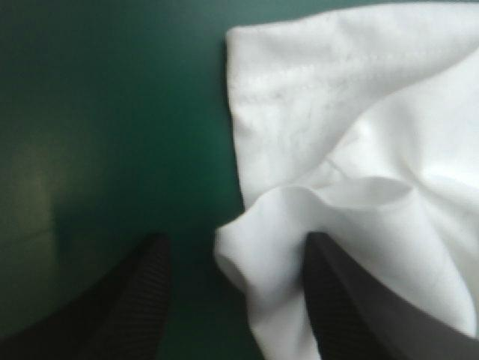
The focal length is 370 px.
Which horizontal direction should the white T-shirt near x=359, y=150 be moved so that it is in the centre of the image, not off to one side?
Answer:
left
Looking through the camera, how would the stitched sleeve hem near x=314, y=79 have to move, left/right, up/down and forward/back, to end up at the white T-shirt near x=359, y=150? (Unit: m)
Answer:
right: 0.016, then down: 0.022, then forward: 0.006
